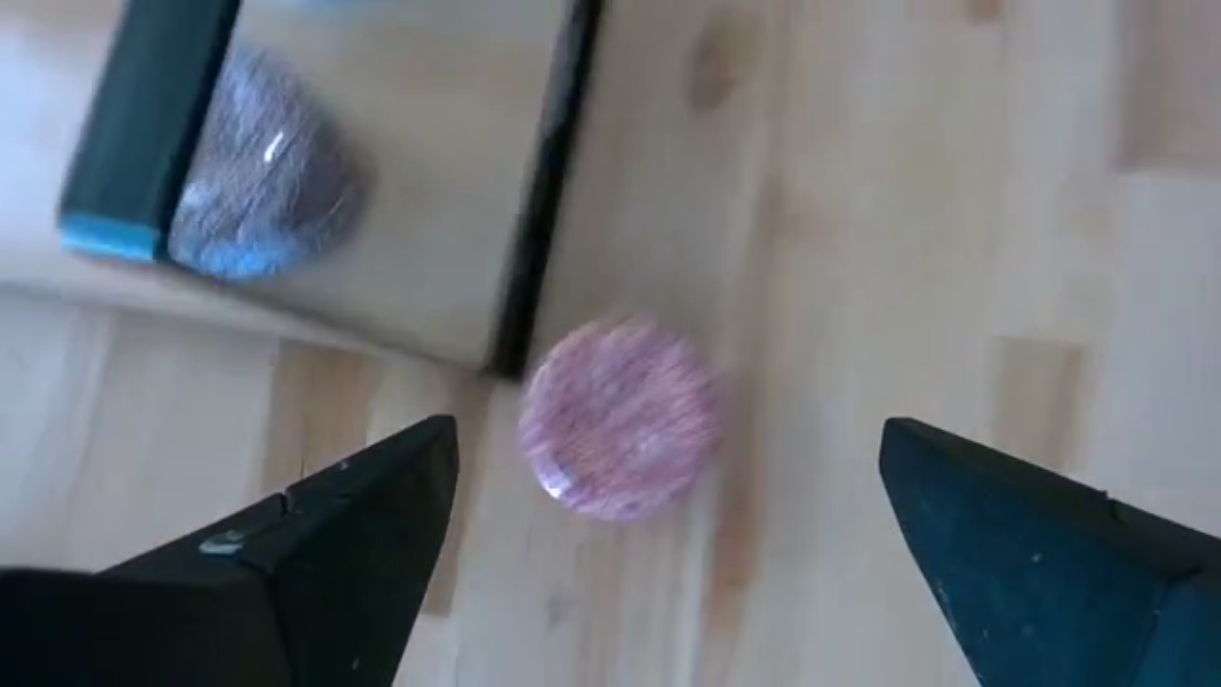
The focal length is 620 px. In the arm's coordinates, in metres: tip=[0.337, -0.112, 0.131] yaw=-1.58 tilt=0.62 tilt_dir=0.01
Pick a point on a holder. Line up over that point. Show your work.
Holder: at (620, 415)
Where the gripper would land: (652, 485)
Error right in the picture ≈ -0.010 m
Error up in the picture ≈ 0.022 m
Picture right, in the arm's axes = (cos(yaw), sin(yaw)) = (cos(-1.58), sin(-1.58)) = (-0.009, -1.000)
Picture up, in the arm's axes = (-sin(yaw), cos(yaw)) = (1.000, -0.009)
Move = error right × picture right + error up × picture up = -0.010 × (-0.009, -1.000) + 0.022 × (1.000, -0.009) = (0.022, 0.010) m
Goal = tip + move = (0.337, -0.112) + (0.022, 0.010) = (0.359, -0.102) m
Distance to move = √(0.022² + 0.010²) = 0.024 m
Already lined up (within 0.02 m)? 0.024 ≥ 0.02, so no
